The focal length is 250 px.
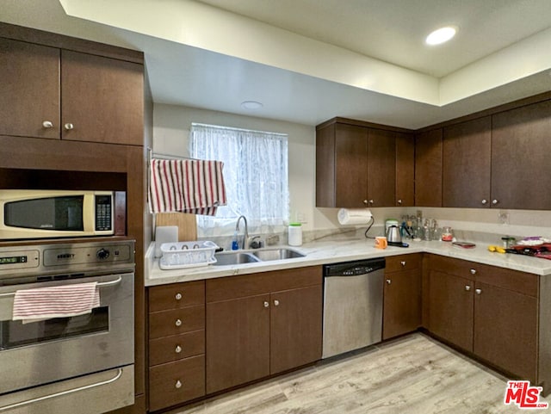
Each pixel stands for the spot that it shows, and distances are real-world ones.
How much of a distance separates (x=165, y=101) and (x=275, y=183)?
1206 millimetres

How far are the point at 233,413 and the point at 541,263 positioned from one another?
7.62ft

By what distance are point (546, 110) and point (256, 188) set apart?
2369 mm

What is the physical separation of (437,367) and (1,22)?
345 cm

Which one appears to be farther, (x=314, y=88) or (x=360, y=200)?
(x=360, y=200)

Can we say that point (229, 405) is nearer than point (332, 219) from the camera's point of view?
Yes

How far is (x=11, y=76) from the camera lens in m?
1.16

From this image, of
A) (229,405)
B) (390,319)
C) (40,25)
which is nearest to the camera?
(40,25)

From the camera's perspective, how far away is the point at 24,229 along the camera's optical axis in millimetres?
1182

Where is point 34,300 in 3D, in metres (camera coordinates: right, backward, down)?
(-1.10, -1.13, 0.43)

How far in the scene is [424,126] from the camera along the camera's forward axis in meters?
2.74

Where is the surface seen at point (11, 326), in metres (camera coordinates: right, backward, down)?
(-1.25, -1.17, 0.57)

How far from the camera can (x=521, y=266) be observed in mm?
1722

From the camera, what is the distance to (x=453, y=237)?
277cm

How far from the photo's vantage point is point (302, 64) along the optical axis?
156cm

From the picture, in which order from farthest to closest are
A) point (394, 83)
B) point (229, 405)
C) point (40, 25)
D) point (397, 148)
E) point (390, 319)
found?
1. point (397, 148)
2. point (390, 319)
3. point (394, 83)
4. point (229, 405)
5. point (40, 25)

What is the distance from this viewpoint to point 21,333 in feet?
3.89

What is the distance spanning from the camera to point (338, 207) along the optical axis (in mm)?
2475

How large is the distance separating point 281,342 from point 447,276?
1.60 m

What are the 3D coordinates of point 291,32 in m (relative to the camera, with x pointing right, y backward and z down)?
(0.10, -1.53, -1.08)

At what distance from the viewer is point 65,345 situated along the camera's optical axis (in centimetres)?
124

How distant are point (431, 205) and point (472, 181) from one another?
445 mm

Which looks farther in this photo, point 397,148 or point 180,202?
point 397,148
